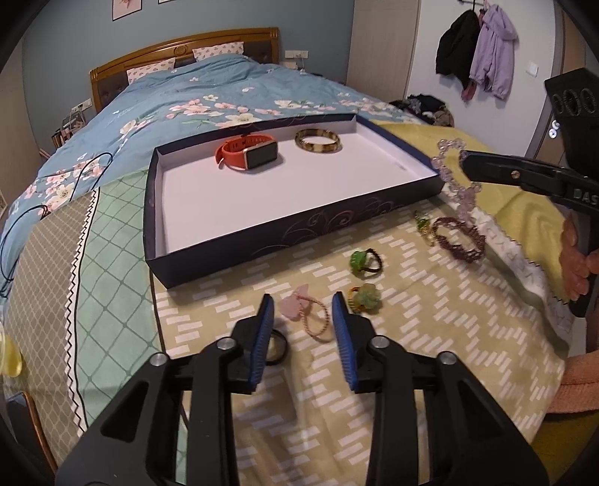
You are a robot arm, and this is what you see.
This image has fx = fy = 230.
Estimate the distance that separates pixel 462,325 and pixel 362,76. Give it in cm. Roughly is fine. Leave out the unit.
263
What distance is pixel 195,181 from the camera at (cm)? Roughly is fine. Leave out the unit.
22
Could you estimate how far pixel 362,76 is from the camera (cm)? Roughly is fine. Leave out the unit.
195
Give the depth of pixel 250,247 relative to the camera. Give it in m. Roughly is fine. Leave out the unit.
0.15
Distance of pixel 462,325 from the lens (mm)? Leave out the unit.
130
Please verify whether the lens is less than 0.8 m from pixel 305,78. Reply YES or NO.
NO.
